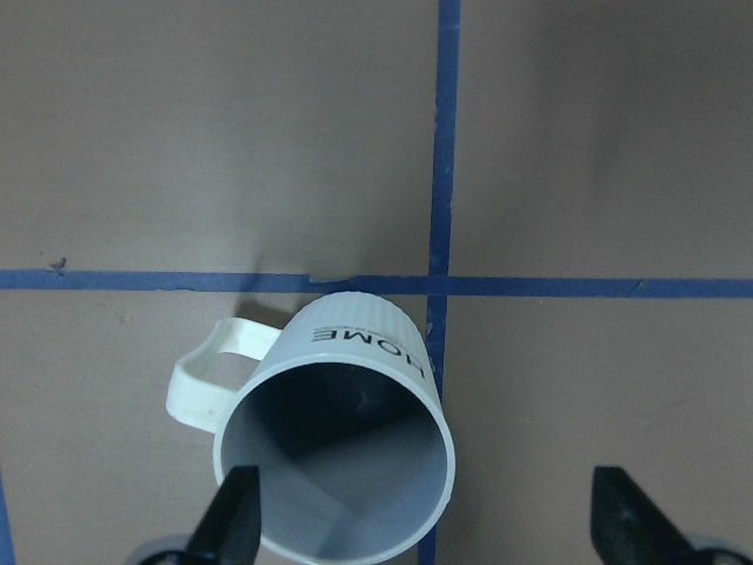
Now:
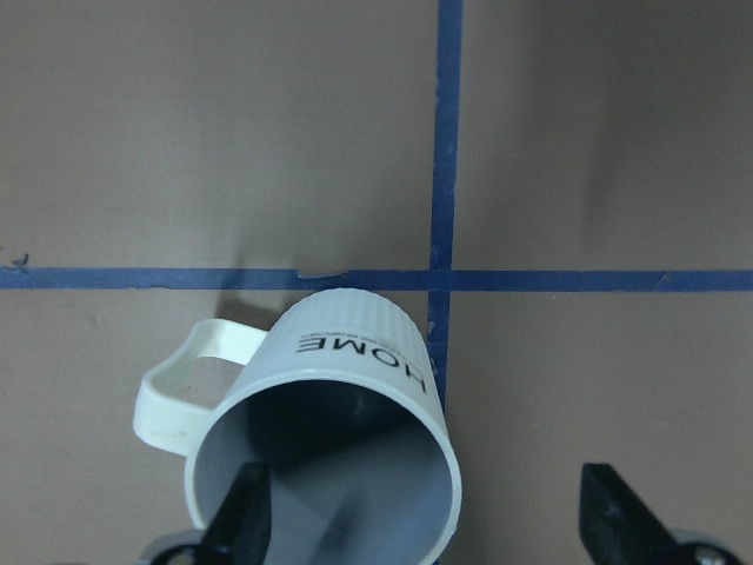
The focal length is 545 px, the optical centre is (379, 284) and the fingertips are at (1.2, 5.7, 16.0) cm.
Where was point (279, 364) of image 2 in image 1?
[296, 350]
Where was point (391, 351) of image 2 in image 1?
[394, 343]
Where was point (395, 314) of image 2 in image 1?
[397, 314]
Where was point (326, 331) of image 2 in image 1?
[337, 325]
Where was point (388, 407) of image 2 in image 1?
[390, 397]
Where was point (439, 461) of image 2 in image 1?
[436, 439]
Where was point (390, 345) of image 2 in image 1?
[393, 338]
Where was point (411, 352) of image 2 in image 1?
[411, 345]
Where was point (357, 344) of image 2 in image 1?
[364, 335]
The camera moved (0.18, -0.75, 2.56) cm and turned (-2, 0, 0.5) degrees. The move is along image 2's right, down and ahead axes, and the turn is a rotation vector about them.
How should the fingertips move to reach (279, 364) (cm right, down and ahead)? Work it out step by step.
Same point in image 1: (296, 350)
Lens distortion: small
Without the rotation = (296, 350) rotated by (2, 0, -0.5) degrees = (297, 331)
Disparity in y = 331 - 364 = -33 px
Pixels from centre = 331 - 284 = 47 px
Depth = (focal length × move down - pixels from centre × move ahead) / disparity = (545 × (-0.75) - 47 × 2.56) / (-33) = (-408.75 - 120.32) / (-33) = -529.07 / (-33) = 16.0 cm
Right of the camera = (x - centre x) × depth / focal length = (279 - 379) × 16.0 / 545 = -2.9 cm
Down from the camera = (y - centre y) × depth / focal length = (364 - 284) × 16.0 / 545 = 2.3 cm
From the fingertips = (right, down, depth) - fingertips = (-2.9, 2.3, 16.0) - (1.2, 5.7, 16.0) = (-4.1, -3.4, 0.0) cm
Between the fingers? no
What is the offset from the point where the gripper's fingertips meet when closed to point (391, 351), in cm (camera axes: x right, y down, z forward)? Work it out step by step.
Same point in image 1: (394, 343)
Lens distortion: small
Without the rotation = (394, 343) rotated by (2, 0, -0.5) degrees = (394, 324)
Disparity in y = 324 - 351 = -27 px
Pixels from centre = 324 - 284 = 40 px
Depth = (focal length × move down - pixels from centre × move ahead) / disparity = (545 × (-0.75) - 40 × 2.56) / (-27) = (-408.75 - 102.4) / (-27) = -511.15 / (-27) = 18.9 cm
Right of the camera = (x - centre x) × depth / focal length = (391 - 379) × 18.9 / 545 = 0.4 cm
Down from the camera = (y - centre y) × depth / focal length = (351 - 284) × 18.9 / 545 = 2.3 cm
From the fingertips = (right, down, depth) - fingertips = (0.4, 2.3, 18.9) - (1.2, 5.7, 16.0) = (-0.8, -3.4, 2.9) cm
Between the fingers? no
